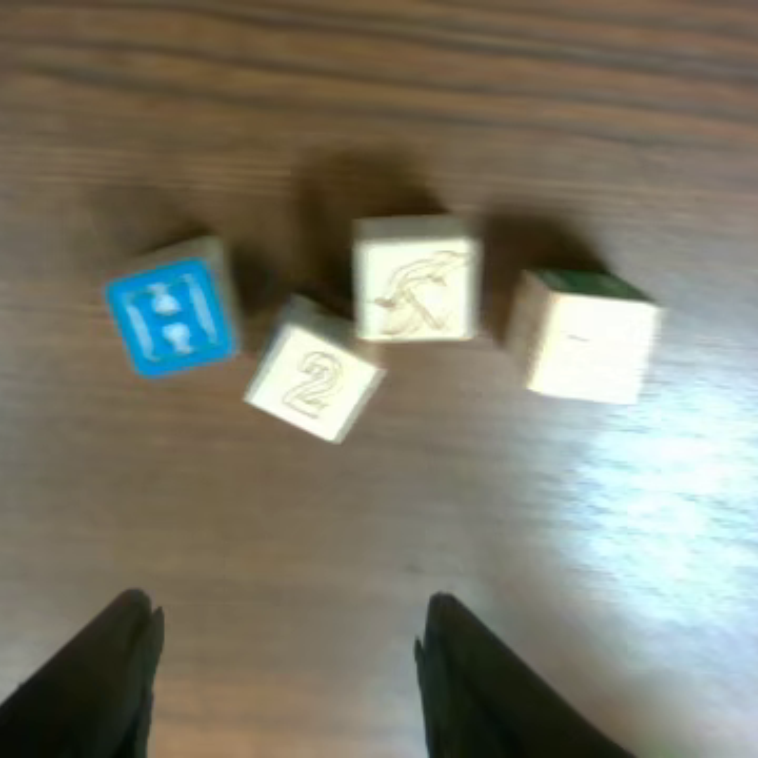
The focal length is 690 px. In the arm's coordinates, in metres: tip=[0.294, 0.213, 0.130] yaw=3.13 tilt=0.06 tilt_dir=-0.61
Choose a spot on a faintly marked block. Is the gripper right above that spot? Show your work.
Faintly marked block: at (321, 371)
Spot straight below the gripper: (305, 337)
Offset right in the picture ≈ 0.005 m
Offset up in the picture ≈ -0.011 m
Picture right, in the arm's axes = (cos(yaw), sin(yaw)) = (cos(3.13), sin(3.13)) = (-1.000, 0.012)
Picture up, in the arm's axes = (-sin(yaw), cos(yaw)) = (-0.012, -1.000)
Move = offset right × picture right + offset up × picture up = 0.005 × (-1.000, 0.012) + (-0.011) × (-0.012, -1.000) = (-0.005, 0.011) m
Target = tip + move = (0.294, 0.213) + (-0.005, 0.011) = (0.289, 0.224) m
Length of the move = √((-0.005)² + 0.011²) = 0.012 m
Lined up (within 0.02 m)? 0.012 < 0.02, so yes
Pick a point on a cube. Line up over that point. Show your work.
Cube: at (171, 302)
Spot straight below the gripper: (305, 337)
Offset right in the picture ≈ -0.037 m
Offset up in the picture ≈ 0.015 m
Picture right, in the arm's axes = (cos(yaw), sin(yaw)) = (cos(3.13), sin(3.13)) = (-1.000, 0.012)
Picture up, in the arm's axes = (-sin(yaw), cos(yaw)) = (-0.012, -1.000)
Move = offset right × picture right + offset up × picture up = -0.037 × (-1.000, 0.012) + 0.015 × (-0.012, -1.000) = (0.037, -0.015) m
Target = tip + move = (0.294, 0.213) + (0.037, -0.015) = (0.331, 0.198) m
Length of the move = √(0.037² + (-0.015)²) = 0.040 m
Lined up before moving (within 0.02 m)? 0.040 ≥ 0.02, so no
